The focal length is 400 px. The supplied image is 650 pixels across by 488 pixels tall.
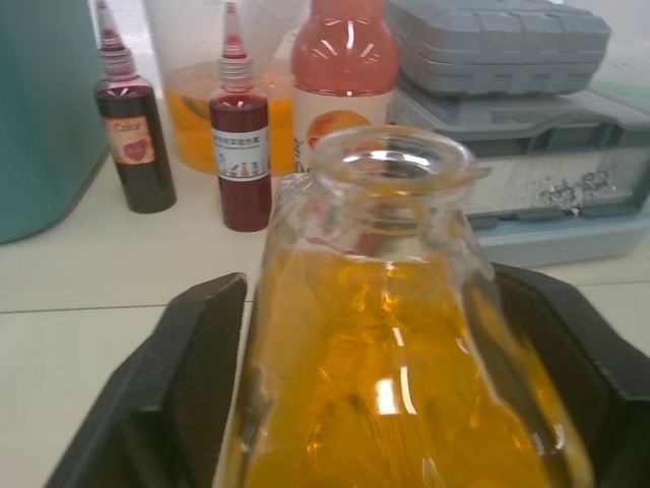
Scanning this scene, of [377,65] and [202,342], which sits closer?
[202,342]

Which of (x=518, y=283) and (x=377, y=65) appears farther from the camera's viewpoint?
(x=377, y=65)

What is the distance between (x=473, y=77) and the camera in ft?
0.80

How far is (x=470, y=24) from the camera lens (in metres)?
0.23

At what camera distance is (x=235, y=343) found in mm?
86

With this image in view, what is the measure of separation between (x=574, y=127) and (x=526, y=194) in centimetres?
4.4

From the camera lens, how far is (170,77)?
31.7 centimetres

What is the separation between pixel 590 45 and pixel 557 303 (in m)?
0.25

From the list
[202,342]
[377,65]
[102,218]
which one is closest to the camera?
[202,342]

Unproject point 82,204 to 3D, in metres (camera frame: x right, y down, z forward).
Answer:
(-0.187, -0.031, 0.307)

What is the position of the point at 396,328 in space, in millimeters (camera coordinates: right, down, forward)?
(14, 16, 76)

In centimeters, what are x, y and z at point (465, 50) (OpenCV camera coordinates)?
(8.4, -11.6, 23.6)

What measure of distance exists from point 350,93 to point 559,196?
0.14m

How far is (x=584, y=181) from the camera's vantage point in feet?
0.80

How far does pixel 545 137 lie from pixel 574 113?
0.86 inches

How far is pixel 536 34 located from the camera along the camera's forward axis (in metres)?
0.24

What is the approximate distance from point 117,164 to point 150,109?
1.84 inches

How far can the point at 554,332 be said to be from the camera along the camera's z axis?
2.71 inches

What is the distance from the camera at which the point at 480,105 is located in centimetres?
24.8

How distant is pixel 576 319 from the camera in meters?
0.07

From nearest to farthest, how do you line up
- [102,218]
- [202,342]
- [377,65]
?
[202,342] < [377,65] < [102,218]

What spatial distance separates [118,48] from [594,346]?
0.981ft
